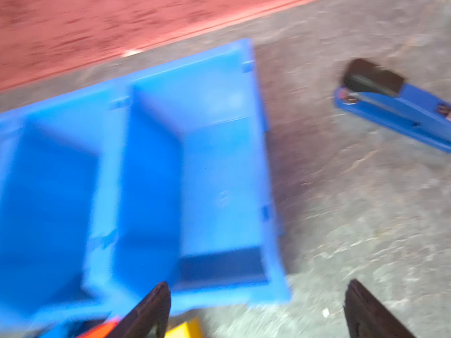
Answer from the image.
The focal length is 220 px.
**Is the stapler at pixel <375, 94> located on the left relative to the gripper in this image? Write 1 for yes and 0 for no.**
0

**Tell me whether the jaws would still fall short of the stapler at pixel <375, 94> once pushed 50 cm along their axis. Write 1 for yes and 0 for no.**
0

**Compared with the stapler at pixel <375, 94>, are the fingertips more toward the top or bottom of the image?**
bottom

